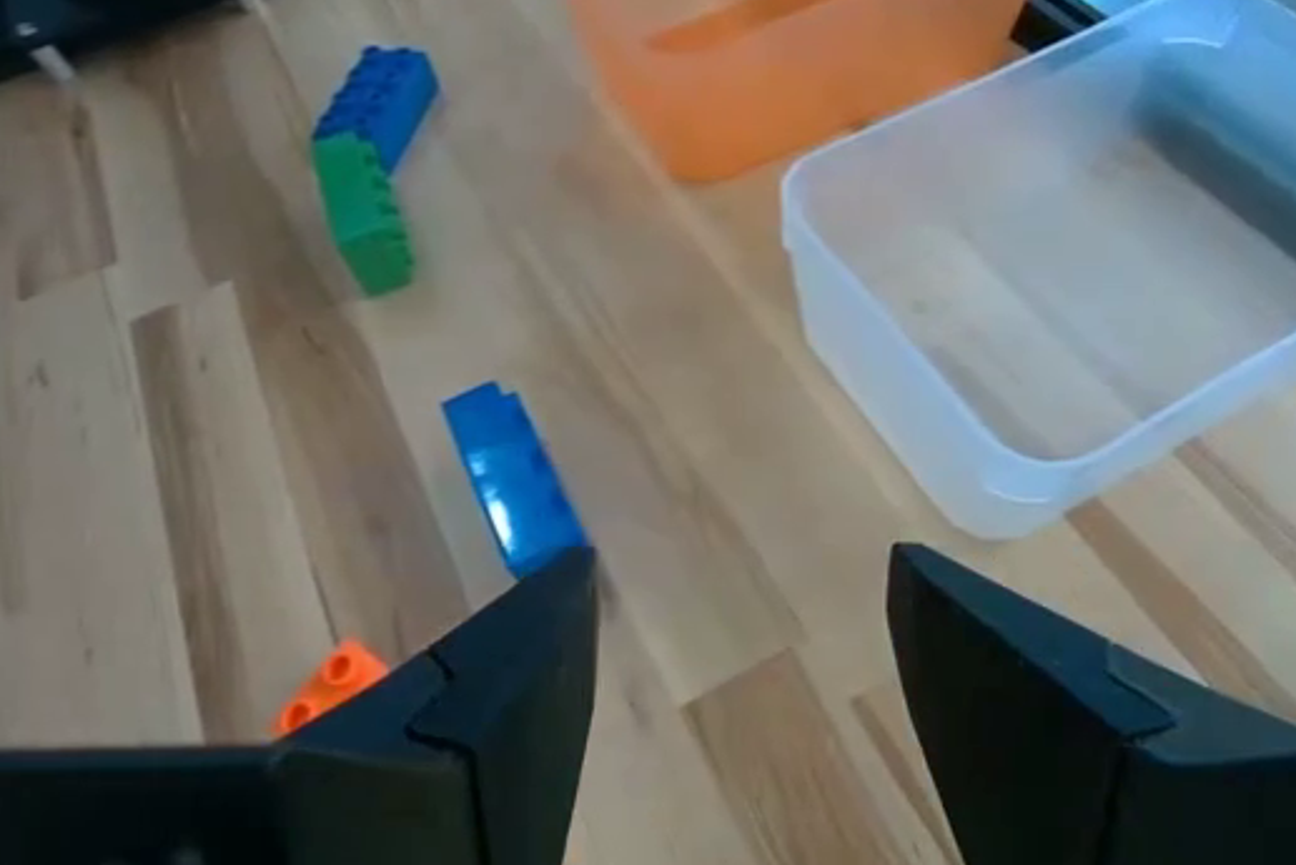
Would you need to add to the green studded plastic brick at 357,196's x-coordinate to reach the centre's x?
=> Yes.
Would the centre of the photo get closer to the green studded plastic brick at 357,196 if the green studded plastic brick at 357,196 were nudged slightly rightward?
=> Yes.
